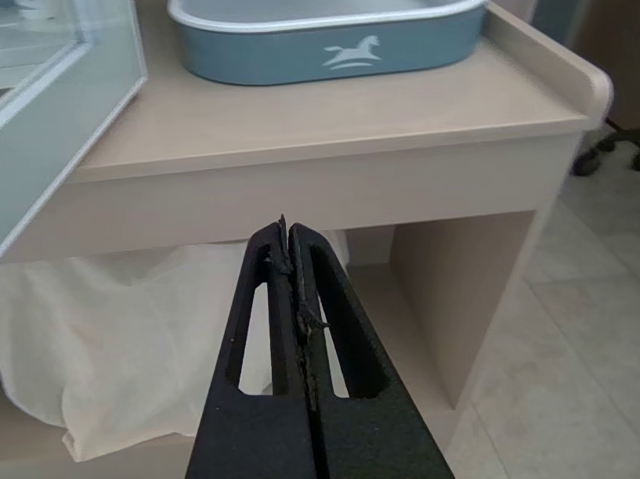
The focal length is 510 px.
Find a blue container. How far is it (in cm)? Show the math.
Position in the image: (269, 35)
Edges: (180, 35), (481, 35)
Apparent span = 481 - 180 = 301 px
True span ≈ 31.0 cm
Distance = focal length · true span / apparent span = 510 · 31.0 / 301 = 52.5 cm
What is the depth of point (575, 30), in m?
2.04
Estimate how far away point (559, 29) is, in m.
2.01
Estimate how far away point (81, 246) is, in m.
0.49
